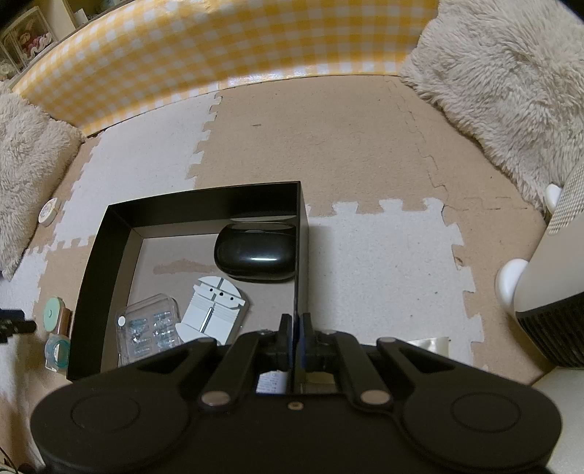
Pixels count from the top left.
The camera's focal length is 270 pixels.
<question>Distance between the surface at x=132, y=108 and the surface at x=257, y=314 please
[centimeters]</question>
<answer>50.2 cm</answer>
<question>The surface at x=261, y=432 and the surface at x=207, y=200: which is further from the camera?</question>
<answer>The surface at x=207, y=200</answer>
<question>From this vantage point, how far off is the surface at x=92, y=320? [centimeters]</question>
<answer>19.3 cm</answer>
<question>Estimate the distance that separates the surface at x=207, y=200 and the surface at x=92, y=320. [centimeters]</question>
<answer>15.9 cm</answer>
